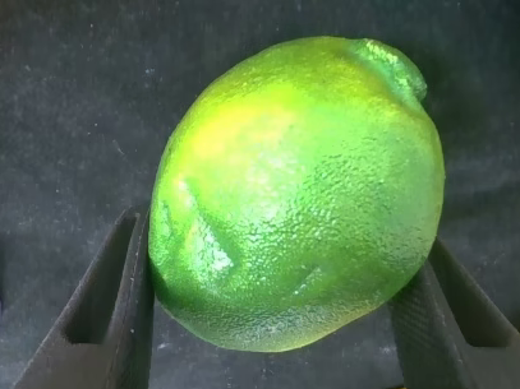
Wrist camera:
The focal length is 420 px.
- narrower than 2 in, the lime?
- No.
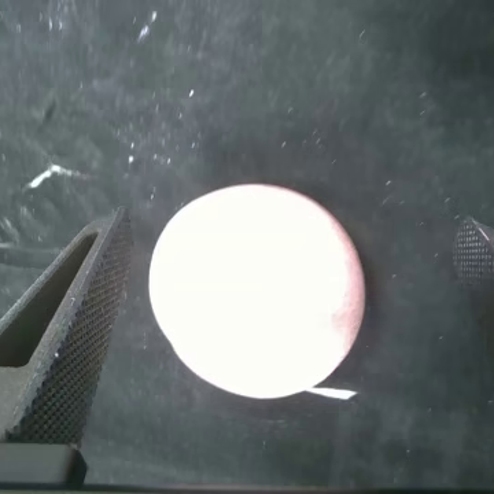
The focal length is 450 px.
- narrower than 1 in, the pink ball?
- No.
